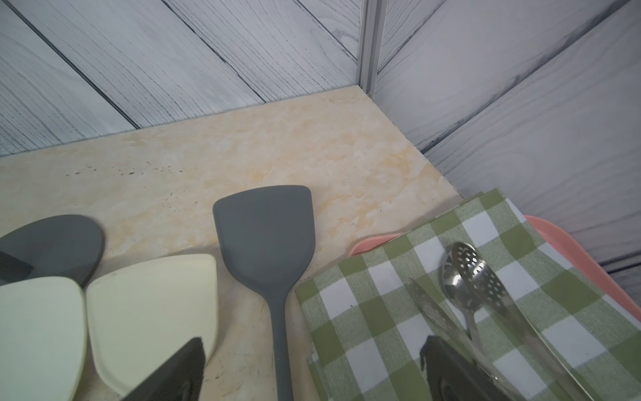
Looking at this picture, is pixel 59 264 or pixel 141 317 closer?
pixel 141 317

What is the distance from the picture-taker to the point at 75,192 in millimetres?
286

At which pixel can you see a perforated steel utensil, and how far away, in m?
[471, 264], 0.185 m

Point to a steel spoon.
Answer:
[459,287]

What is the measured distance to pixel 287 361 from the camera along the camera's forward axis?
164mm

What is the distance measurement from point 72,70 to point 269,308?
0.432 m

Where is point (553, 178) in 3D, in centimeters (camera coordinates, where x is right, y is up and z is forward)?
(23.9, 3.3, 22.6)

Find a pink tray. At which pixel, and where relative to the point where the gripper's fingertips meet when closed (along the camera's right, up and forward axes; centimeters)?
(555, 235), offset (20.6, 3.3, 9.9)

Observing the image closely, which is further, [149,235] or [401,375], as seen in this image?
[149,235]

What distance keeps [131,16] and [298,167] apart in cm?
30.1

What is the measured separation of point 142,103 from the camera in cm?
37.3

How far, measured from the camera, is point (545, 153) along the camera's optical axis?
0.750 ft

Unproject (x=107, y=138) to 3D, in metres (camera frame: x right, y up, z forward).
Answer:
(-0.329, 0.111, 0.353)

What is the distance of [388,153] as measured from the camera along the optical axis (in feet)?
1.020

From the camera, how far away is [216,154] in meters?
0.320

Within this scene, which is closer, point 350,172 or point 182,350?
point 182,350

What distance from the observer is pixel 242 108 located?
39.1cm

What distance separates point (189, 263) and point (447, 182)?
289 mm

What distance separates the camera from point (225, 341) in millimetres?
180

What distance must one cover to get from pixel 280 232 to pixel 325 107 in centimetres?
25.7
